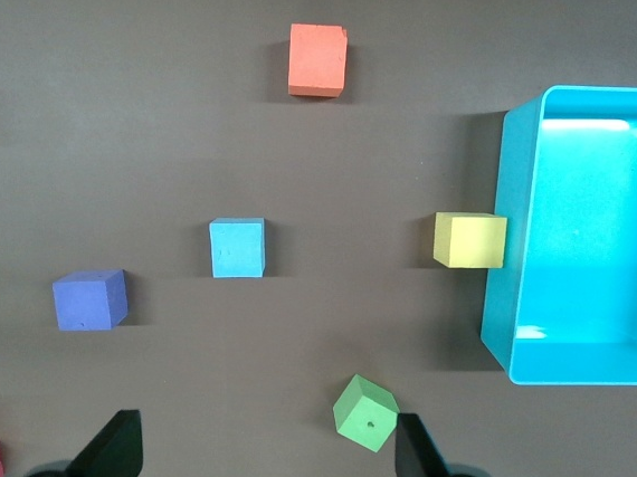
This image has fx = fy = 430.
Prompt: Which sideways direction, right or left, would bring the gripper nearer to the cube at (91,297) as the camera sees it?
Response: left

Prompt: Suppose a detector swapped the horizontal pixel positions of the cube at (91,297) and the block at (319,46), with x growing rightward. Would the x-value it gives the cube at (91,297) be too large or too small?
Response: too large

